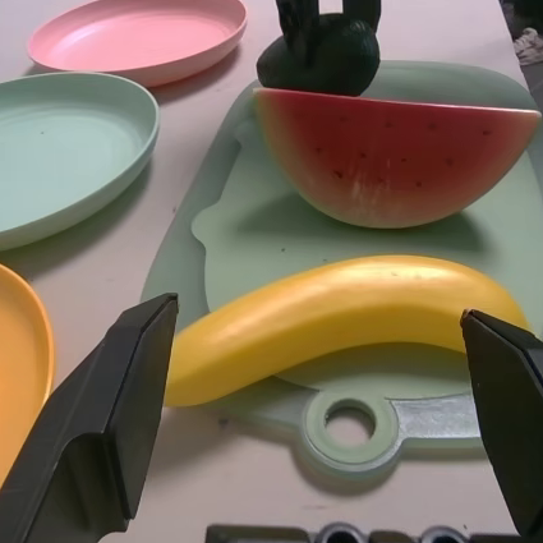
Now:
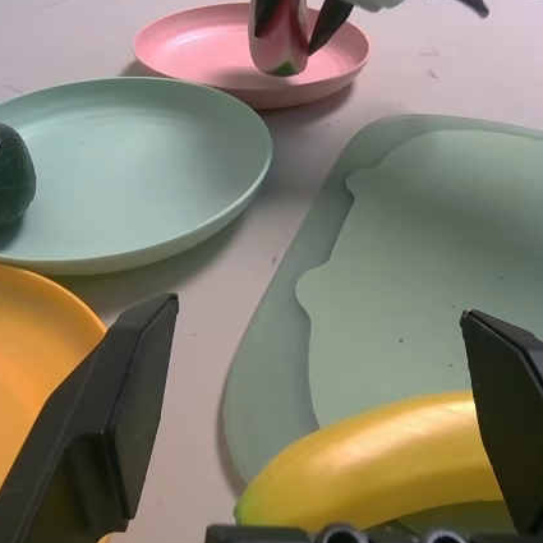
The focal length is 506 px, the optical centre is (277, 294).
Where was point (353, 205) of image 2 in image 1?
[240, 152]
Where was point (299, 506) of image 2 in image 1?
[184, 367]
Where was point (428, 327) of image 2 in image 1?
[307, 236]
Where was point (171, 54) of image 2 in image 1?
[67, 52]
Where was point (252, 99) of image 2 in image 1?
[144, 77]
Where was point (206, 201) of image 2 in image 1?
[109, 171]
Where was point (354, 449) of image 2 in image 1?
[225, 320]
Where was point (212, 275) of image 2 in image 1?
[121, 230]
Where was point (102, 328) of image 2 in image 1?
[24, 284]
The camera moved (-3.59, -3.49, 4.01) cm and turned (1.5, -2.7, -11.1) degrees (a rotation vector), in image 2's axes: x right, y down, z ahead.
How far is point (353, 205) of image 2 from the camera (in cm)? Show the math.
In image 1: (240, 152)
Lens distortion: small
Corrected for the turn = (240, 152) rotated by (-1.5, 2.7, 11.1) degrees = (290, 164)
Parallax in x = 290 - 353 = -63 px
Pixels from centre = 290 - 277 = 13 px
Depth = (focal length · move right - pixels from centre · move ahead) / parallax = (506 · (-3.59) - 13 · 4.01) / (-63) = (-1816.54 - 52.13) / (-63) = -1868.67 / (-63) = 29.7 cm
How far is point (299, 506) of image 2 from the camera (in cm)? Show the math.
In image 1: (184, 367)
Lens distortion: small
Corrected for the turn = (184, 367) rotated by (-1.5, 2.7, 11.1) degrees = (195, 363)
Parallax in y = 363 - 506 = -143 px
Pixels from centre = 363 - 294 = 69 px
Depth = (focal length · move down - pixels from centre · move ahead) / parallax = (506 · (-3.49) - 69 · 4.01) / (-143) = (-1765.94 - 276.69) / (-143) = -2042.63 / (-143) = 14.3 cm
